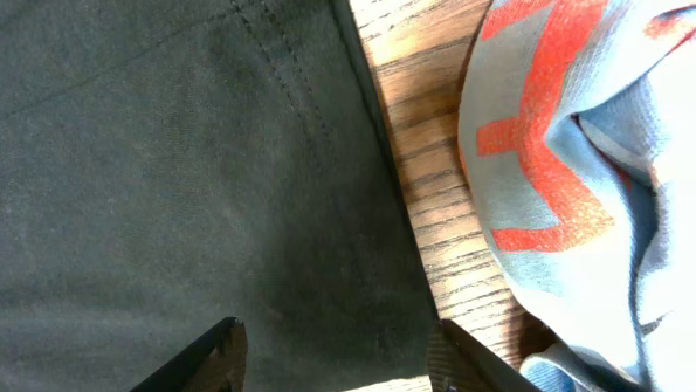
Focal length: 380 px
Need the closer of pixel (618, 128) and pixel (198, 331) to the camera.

pixel (618, 128)

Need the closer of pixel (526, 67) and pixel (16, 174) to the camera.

pixel (526, 67)

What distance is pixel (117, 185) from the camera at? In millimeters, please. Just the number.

130

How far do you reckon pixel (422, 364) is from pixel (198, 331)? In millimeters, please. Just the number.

89

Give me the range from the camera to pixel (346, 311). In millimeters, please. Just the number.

140

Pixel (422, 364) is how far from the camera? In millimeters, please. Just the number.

145

